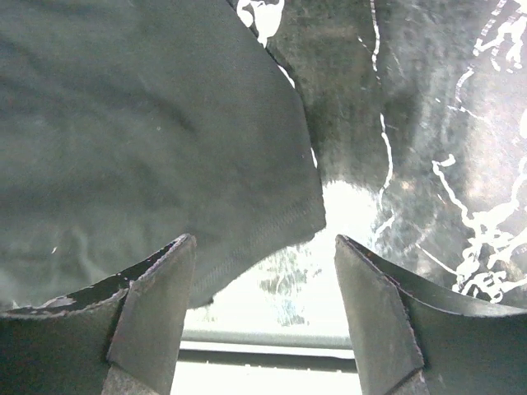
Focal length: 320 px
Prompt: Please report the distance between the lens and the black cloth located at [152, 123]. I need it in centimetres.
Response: 19.1

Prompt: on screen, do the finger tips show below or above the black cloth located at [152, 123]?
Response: below

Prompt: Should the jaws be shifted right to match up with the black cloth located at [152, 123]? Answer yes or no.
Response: no

